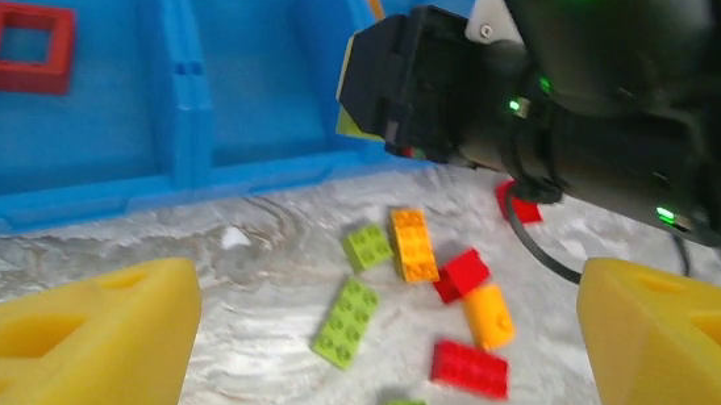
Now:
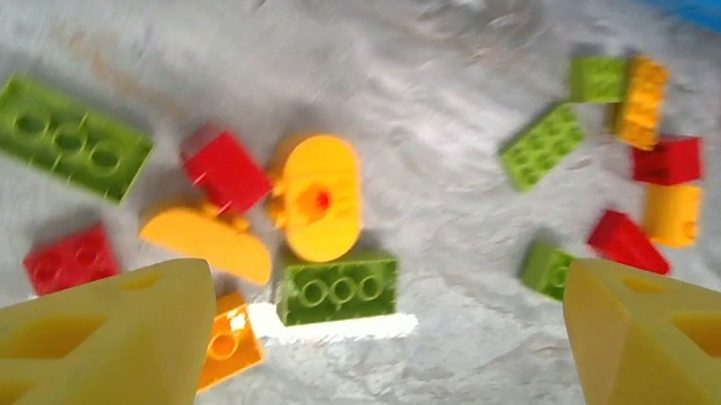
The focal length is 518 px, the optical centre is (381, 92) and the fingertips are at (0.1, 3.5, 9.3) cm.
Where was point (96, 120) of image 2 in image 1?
out of view
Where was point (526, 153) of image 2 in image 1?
[333, 335]
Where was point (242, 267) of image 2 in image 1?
out of view
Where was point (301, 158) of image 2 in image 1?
out of view
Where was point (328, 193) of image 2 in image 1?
out of view
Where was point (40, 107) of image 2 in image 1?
out of view
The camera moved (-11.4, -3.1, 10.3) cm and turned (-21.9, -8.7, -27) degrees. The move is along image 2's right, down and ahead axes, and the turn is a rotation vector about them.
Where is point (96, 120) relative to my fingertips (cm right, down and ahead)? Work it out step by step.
Same point in image 1: out of view, so can't triangulate
Depth ≈ 22.6 cm
Right of the camera = (x - centre x) · depth / focal length = (96 - 381) · 22.6 / 518 = -12.4 cm
Down from the camera = (y - centre y) · depth / focal length = (120 - 92) · 22.6 / 518 = 1.2 cm
Offset = (right, down, depth) - fingertips = (-12.4, 1.2, 22.6) - (0.1, 3.5, 9.3) = (-12.5, -2.3, 13.3) cm
Between the fingers? no
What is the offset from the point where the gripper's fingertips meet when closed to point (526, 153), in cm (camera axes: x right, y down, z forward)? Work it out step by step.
Same point in image 1: (333, 335)
Lens distortion: small
Corrected for the turn = (333, 335) rotated by (21.9, 8.7, 27) degrees = (359, 101)
Shift in x = 359 - 526 = -167 px
Pixels from centre = 359 - 381 = -22 px
Depth = (focal length · move right - pixels from centre · move ahead) / shift = (518 · (-11.4) - (-22) · 10.3) / (-167) = (-5905.2 - (-226.6)) / (-167) = -5678.6 / (-167) = 34.0 cm
Right of the camera = (x - centre x) · depth / focal length = (526 - 381) · 34.0 / 518 = 9.5 cm
Down from the camera = (y - centre y) · depth / focal length = (153 - 92) · 34.0 / 518 = 4.0 cm
Offset = (right, down, depth) - fingertips = (9.5, 4.0, 34.0) - (0.1, 3.5, 9.3) = (9.4, 0.5, 24.7) cm
Between the fingers? no
